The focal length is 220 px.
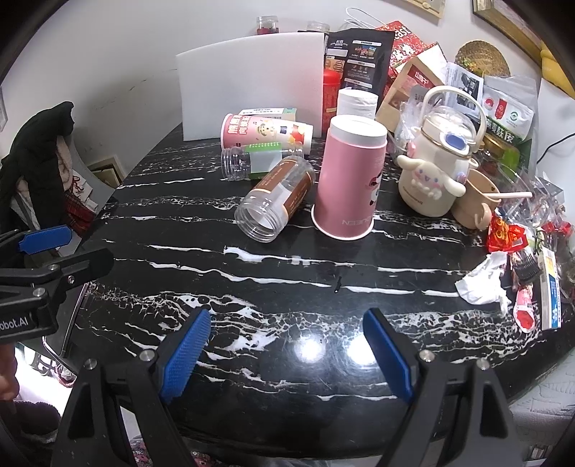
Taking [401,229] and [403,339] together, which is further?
[401,229]

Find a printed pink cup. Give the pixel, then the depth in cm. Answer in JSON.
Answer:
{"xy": [266, 133], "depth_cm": 35.4}

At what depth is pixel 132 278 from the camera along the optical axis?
0.248 meters

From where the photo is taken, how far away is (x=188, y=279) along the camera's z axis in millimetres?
248

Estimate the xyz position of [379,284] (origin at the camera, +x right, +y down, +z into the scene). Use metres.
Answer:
(0.107, 0.042, 0.236)

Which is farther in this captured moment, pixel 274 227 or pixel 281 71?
pixel 281 71

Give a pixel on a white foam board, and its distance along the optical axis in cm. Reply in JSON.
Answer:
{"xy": [252, 83], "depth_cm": 37.5}

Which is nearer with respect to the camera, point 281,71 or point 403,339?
point 403,339

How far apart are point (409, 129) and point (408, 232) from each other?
17.5 centimetres

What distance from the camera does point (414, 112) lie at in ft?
0.889

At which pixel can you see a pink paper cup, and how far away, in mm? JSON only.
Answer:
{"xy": [350, 180], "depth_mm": 214}

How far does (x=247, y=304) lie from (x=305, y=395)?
11.1 cm

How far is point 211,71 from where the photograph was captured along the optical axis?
36.0 centimetres

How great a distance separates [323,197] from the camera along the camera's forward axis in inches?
10.14

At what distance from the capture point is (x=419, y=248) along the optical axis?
0.867 feet

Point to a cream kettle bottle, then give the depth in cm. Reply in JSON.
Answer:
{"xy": [438, 169], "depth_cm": 21.8}

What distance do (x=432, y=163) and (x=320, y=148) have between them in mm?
254

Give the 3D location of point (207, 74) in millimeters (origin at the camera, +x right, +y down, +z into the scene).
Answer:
(-181, -399, 365)

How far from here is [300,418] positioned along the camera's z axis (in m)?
0.156

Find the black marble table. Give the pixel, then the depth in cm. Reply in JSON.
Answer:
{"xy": [288, 287], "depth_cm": 23.9}

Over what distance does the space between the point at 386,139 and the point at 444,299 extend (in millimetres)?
199

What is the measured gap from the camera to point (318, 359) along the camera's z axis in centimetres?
19.1
